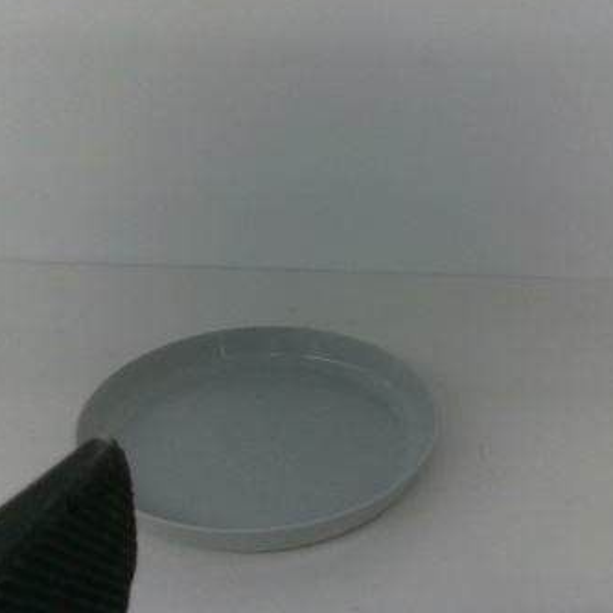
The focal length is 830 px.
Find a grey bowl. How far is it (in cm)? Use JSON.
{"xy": [267, 420], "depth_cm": 46.3}
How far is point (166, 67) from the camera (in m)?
0.598
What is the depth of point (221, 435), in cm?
44.9
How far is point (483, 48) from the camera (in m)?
0.583
